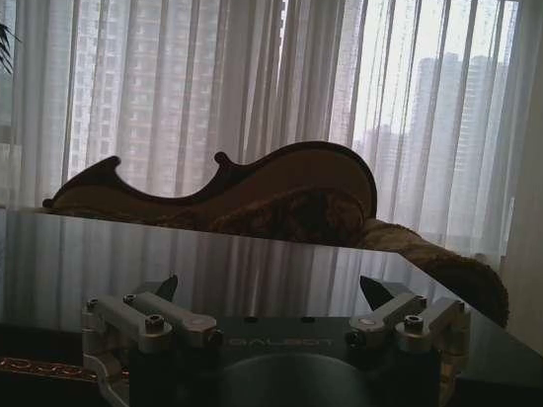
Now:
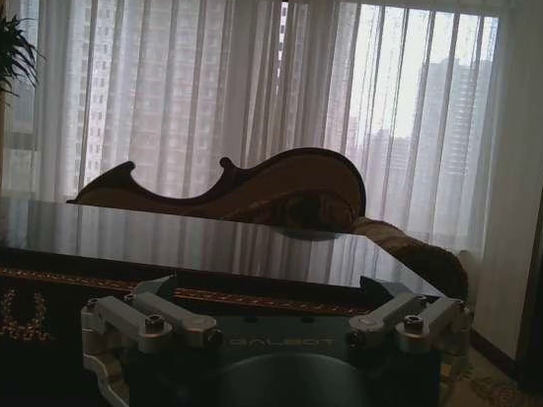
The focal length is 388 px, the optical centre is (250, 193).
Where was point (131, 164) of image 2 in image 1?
[116, 159]
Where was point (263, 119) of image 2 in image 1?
[262, 110]
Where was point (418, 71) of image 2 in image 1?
[431, 59]
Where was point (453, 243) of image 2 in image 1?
[468, 246]
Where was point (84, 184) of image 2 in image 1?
[65, 182]
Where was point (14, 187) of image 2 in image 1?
out of view
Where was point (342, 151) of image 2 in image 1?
[349, 146]
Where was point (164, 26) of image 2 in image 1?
[155, 8]
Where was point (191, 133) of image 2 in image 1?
[184, 126]
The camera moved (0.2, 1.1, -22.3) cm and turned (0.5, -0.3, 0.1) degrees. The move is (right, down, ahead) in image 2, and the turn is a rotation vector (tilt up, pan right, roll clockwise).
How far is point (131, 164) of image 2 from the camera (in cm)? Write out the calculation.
Same point in image 1: (116, 159)
Lens distortion: small
With the camera's turn undone = (116, 159) rotated by (-0.5, 0.3, -0.1) degrees = (118, 163)
Parallax in x = 118 − 131 = -13 px
Pixels from centre = 118 − 250 = -132 px
Depth = (focal length × move right − pixels from centre × move ahead) / parallax = (388 × 0.2 − (-132) × (-22.3)) / (-13) = (77.6 − 2943.6) / (-13) = -2866 / (-13) = 220.5 cm
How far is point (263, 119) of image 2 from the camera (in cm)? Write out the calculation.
Same point in image 1: (262, 110)
Lens distortion: small
With the camera's turn undone = (262, 110) rotated by (-0.5, 0.3, -0.1) degrees = (264, 113)
Parallax in y = 113 − 119 = -6 px, too small to triangulate
Depth by eye ≈ 274.1 cm
